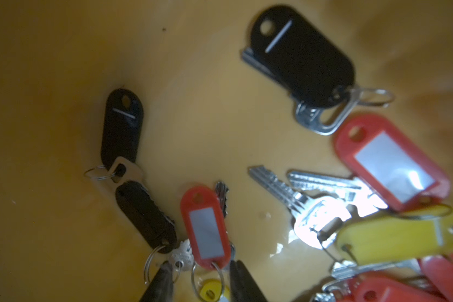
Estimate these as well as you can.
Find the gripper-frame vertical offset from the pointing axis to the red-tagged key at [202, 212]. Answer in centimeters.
2.1 cm up.

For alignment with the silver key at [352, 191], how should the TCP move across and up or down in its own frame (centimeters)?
7.3 cm to the right / 3.8 cm up.

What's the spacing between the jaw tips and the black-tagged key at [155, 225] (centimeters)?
Approximately 3.4 cm.

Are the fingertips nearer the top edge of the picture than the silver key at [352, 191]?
No.

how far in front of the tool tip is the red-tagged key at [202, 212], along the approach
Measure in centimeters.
Approximately 1.7 cm.

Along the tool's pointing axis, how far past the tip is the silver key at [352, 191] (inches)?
Approximately 0.4 in.

